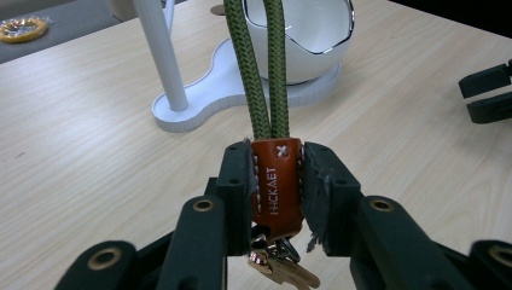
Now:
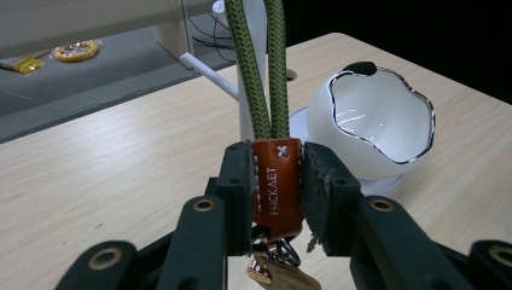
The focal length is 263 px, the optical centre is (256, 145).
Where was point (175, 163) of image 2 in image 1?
[105, 94]
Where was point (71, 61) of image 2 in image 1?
[18, 41]
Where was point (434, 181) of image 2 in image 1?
[364, 85]
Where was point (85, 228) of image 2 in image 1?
[4, 158]
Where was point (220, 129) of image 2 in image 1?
[153, 61]
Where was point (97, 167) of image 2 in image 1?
[19, 105]
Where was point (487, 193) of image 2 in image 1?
[413, 91]
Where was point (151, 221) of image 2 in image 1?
[77, 145]
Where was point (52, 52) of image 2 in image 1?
out of view
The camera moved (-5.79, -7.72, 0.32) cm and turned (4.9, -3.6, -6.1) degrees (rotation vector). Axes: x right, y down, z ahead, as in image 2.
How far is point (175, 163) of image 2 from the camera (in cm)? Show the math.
Same point in image 1: (105, 94)
Lens distortion: small
Without the rotation = (105, 94) rotated by (-4.9, 3.6, 6.1) degrees = (133, 104)
Parallax in y = 104 - 163 = -59 px
Pixels from centre = 104 - 145 = -41 px
Depth = (focal length * move down - pixels from centre * move ahead) / parallax = (263 * (-7.72) - (-41) * 0.32) / (-59) = (-2030.36 - (-13.12)) / (-59) = -2017.24 / (-59) = 34.2 cm
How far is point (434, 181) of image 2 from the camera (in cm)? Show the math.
Same point in image 1: (364, 85)
Lens distortion: small
Without the rotation = (364, 85) rotated by (-4.9, 3.6, 6.1) degrees = (387, 120)
Parallax in y = 120 - 181 = -61 px
Pixels from centre = 120 - 145 = -25 px
Depth = (focal length * move down - pixels from centre * move ahead) / parallax = (263 * (-7.72) - (-25) * 0.32) / (-61) = (-2030.36 - (-8)) / (-61) = -2022.36 / (-61) = 33.2 cm
